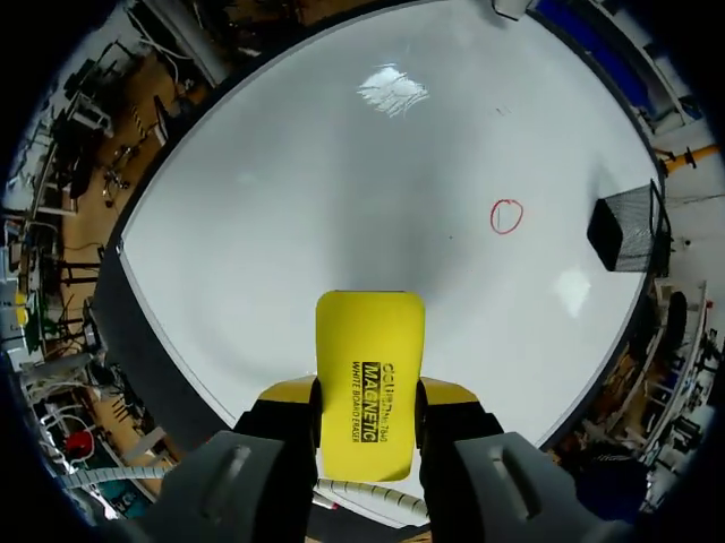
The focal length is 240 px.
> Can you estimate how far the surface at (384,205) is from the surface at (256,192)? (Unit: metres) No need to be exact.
Roughly 0.11 metres.
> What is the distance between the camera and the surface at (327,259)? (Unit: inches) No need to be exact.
Roughly 7 inches.
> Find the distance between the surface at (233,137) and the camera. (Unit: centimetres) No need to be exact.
Roughly 19 centimetres.
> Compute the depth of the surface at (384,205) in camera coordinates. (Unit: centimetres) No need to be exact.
Roughly 19 centimetres.
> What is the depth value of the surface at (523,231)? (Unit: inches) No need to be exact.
Roughly 7 inches.
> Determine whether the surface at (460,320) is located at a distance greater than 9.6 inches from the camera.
No.
